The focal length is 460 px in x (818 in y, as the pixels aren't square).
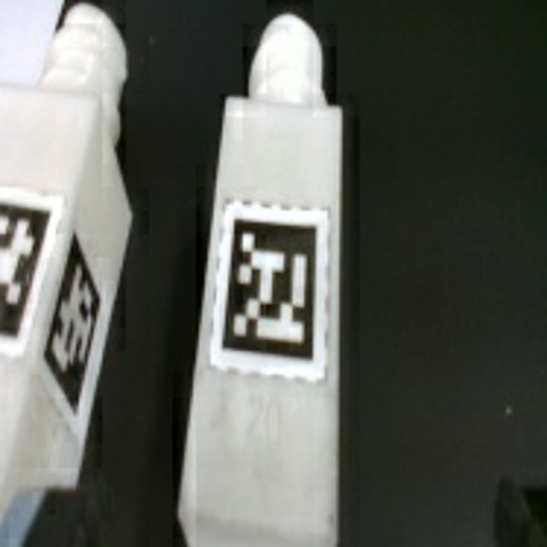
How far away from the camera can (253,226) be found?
0.11 metres

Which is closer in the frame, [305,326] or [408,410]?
[305,326]

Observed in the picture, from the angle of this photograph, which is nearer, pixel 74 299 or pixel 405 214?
pixel 74 299

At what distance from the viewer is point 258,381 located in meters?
0.09

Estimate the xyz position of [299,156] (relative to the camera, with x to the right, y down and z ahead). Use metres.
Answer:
(0.006, -0.016, 0.113)

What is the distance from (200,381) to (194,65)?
0.09 meters

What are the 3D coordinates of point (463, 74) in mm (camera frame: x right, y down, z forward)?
(67, -40, 165)

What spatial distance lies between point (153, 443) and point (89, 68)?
6.5 cm

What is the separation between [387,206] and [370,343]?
2.9 cm

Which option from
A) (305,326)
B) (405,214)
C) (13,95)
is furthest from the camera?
(405,214)

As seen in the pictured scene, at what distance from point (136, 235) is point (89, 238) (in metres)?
0.03

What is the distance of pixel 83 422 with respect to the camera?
12.3 cm

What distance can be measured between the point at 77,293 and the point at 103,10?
0.09 m

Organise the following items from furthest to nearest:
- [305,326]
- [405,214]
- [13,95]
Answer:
[405,214], [13,95], [305,326]

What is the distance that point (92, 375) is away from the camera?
4.98 inches

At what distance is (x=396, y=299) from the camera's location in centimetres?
13.8

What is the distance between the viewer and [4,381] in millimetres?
99

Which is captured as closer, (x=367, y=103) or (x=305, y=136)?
(x=305, y=136)

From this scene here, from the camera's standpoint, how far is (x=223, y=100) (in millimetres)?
163

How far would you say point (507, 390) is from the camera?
5.06 inches

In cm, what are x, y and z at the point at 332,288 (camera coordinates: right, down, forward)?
(1.3, 0.2, 10.1)

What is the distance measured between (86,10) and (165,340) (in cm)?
6.5

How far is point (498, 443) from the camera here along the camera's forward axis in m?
0.12
